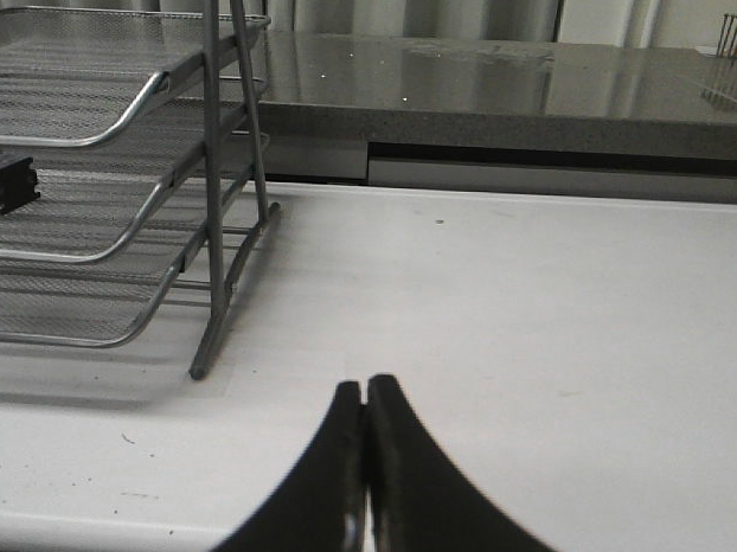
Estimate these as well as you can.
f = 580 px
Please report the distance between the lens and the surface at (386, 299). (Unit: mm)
483 millimetres or so.
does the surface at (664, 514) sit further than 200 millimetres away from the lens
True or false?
True.
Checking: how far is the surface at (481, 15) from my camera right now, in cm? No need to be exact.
114 centimetres, roughly.
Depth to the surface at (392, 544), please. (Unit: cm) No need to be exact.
That's 6 centimetres.
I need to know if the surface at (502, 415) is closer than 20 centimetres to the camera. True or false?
False.
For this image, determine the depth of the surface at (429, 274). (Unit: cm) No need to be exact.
Around 52 centimetres.
